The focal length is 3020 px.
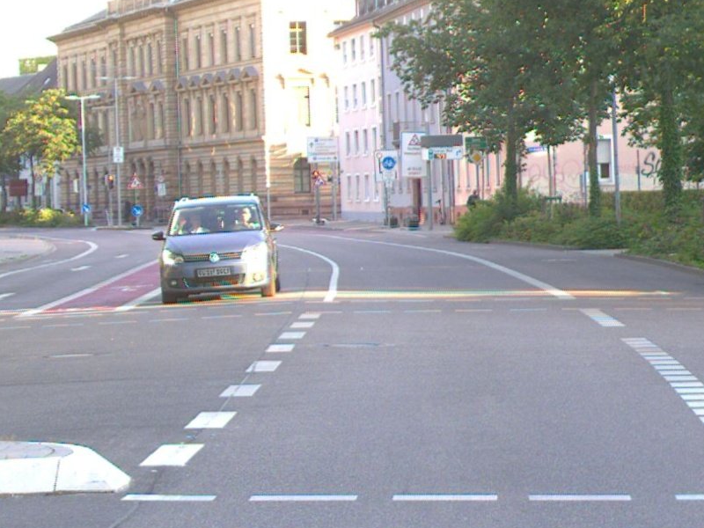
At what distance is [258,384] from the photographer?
24.2 metres

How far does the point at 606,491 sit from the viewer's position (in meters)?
15.7

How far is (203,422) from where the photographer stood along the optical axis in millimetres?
20615

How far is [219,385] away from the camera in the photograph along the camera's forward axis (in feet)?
80.0

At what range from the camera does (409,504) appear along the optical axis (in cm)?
1495

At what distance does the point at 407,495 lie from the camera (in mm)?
15468
